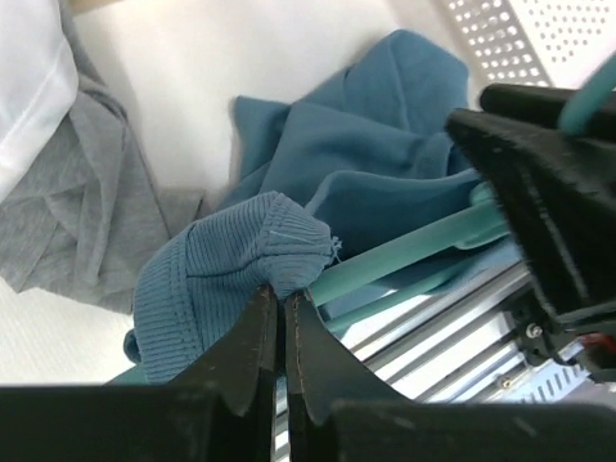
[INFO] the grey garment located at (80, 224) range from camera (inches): 12
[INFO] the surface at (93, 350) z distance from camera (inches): 13
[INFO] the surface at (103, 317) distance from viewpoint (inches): 13
